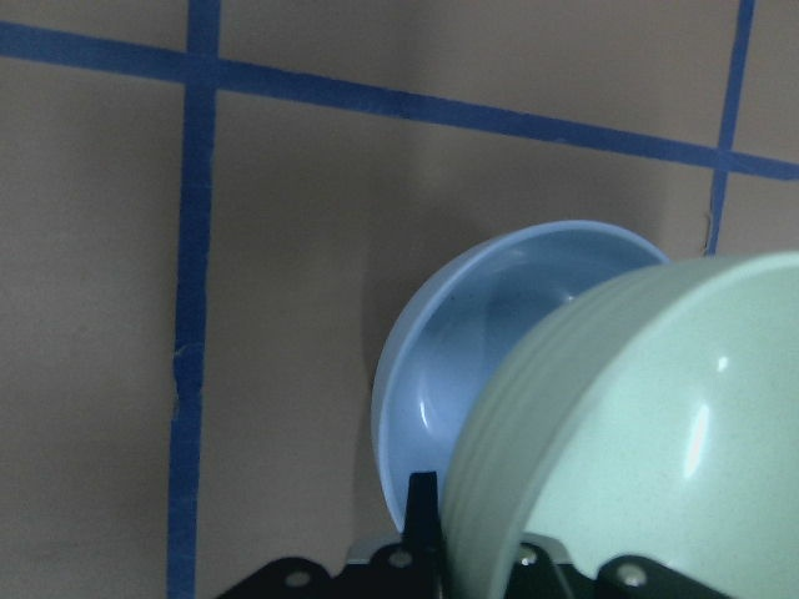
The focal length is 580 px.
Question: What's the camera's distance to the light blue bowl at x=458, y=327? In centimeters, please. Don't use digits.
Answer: Twenty-three centimetres.

